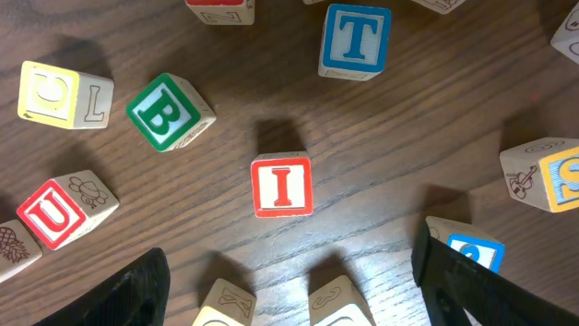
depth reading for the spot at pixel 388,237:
18.7 cm.
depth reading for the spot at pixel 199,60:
17.5 cm.
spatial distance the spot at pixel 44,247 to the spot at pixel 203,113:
14.9 cm.
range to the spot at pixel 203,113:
15.5 cm.
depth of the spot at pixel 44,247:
19.4 cm.
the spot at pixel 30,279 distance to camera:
19.8 cm.
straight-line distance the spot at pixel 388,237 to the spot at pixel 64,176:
19.2 cm.
